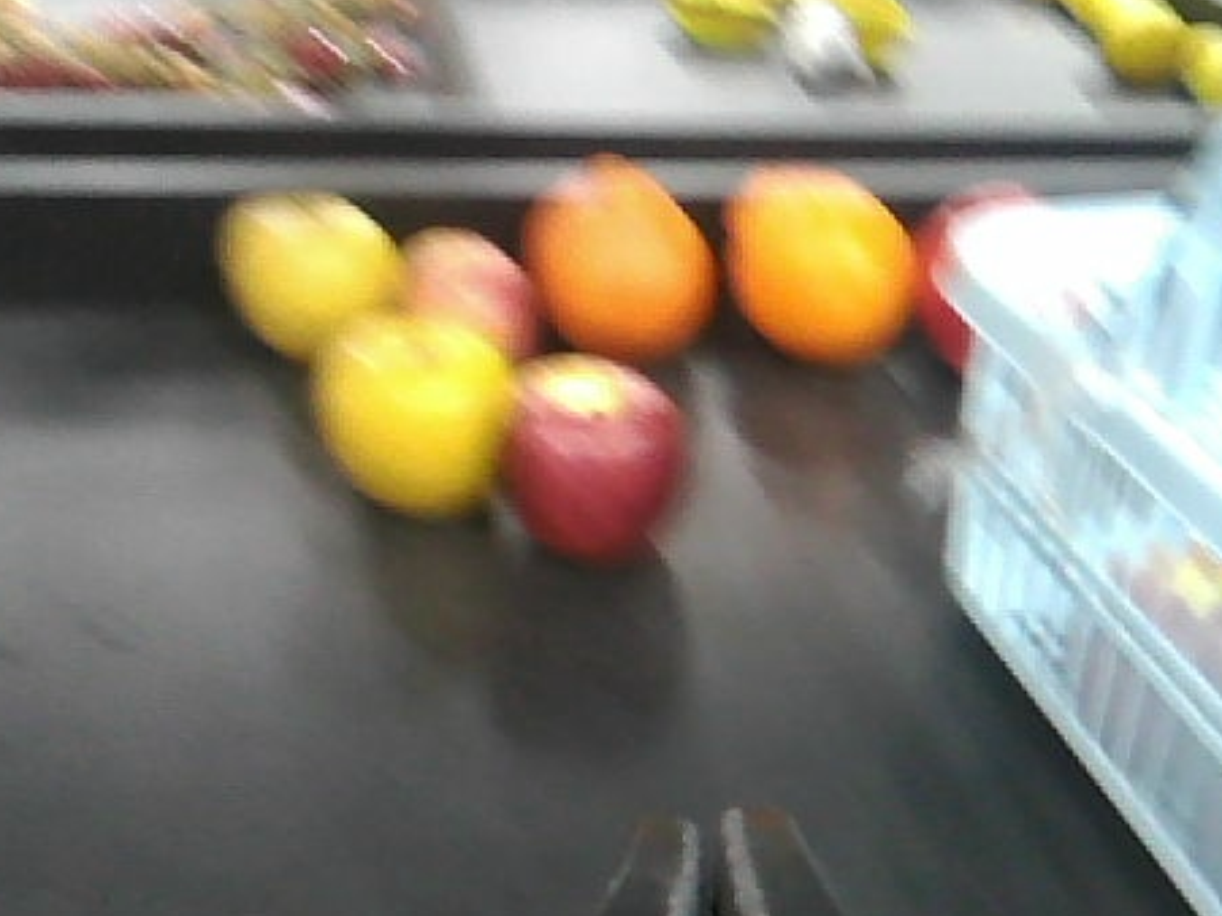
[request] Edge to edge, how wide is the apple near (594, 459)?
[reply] Close to 2.9 in.
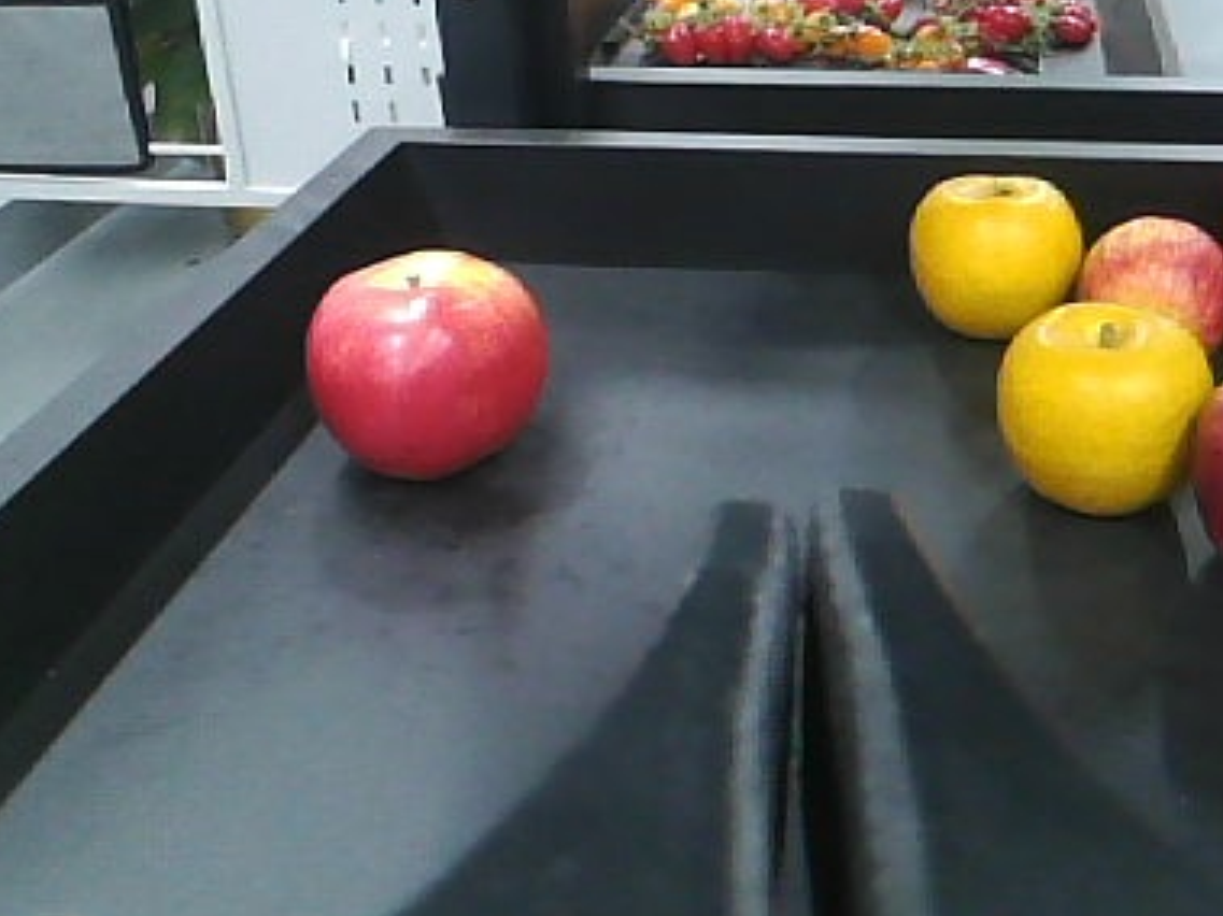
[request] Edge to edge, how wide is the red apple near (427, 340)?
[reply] Close to 3.7 in.
